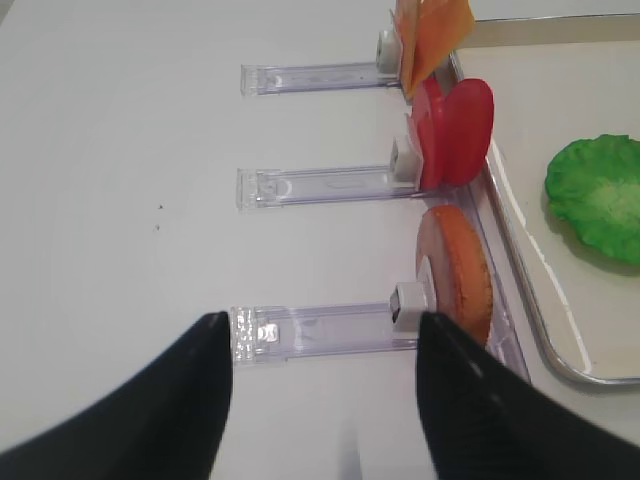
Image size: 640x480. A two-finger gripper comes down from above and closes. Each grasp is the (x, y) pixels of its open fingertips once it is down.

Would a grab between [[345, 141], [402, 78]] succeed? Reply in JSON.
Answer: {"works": false, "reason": "misses"}

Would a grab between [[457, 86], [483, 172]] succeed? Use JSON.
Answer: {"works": true}

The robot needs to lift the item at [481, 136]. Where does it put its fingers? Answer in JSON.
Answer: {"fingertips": [[391, 109], [515, 128]]}

